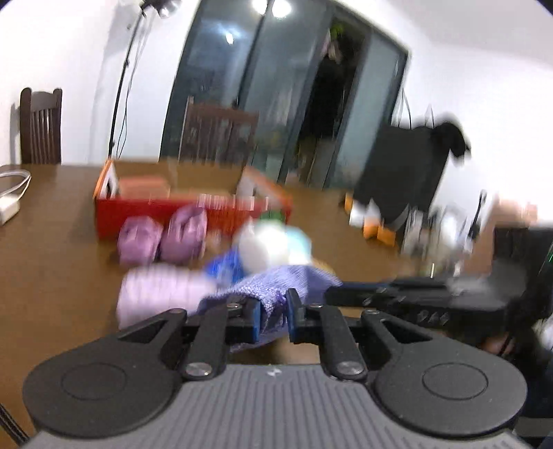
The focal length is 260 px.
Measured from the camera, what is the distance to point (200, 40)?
62.64 inches

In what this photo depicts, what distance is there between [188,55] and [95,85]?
0.761m

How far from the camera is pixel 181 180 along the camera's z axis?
553mm

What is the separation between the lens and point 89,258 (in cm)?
27.6

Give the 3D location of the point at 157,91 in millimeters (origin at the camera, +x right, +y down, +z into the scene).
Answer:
(-876, -1036, 1570)

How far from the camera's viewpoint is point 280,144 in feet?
7.770

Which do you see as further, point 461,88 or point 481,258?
point 461,88

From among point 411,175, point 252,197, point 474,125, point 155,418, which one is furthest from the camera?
point 474,125

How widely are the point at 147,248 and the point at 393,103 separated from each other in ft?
10.091

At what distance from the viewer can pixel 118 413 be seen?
36 millimetres

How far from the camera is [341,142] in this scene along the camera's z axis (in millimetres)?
2562

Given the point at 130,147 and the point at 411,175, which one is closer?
the point at 411,175

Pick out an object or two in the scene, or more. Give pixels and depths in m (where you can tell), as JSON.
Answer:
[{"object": "brown sponge block", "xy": [143, 187], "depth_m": 0.456}, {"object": "purple knit cloth", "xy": [277, 287]}, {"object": "blue packet", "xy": [225, 268], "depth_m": 0.292}, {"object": "purple satin bow", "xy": [182, 240], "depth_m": 0.306}, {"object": "red cardboard box", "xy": [132, 208], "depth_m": 0.322}]

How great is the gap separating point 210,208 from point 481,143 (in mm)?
2839

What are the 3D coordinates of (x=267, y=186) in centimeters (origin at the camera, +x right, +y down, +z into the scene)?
(-1.8, -9.4, 54.4)

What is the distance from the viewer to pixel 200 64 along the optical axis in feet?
5.588

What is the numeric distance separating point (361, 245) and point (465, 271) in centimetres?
25.6

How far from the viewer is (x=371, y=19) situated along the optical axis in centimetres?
186.3
